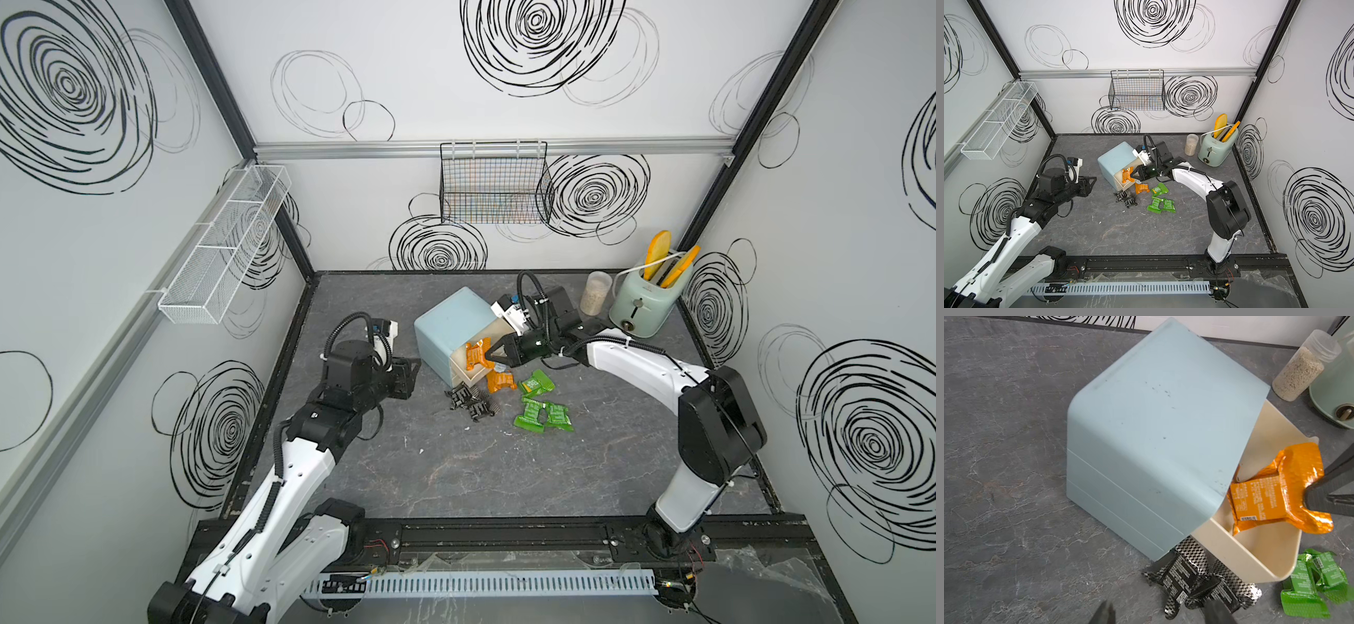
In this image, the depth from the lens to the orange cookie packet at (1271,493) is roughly 8.2 in.
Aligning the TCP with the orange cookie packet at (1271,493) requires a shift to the right.
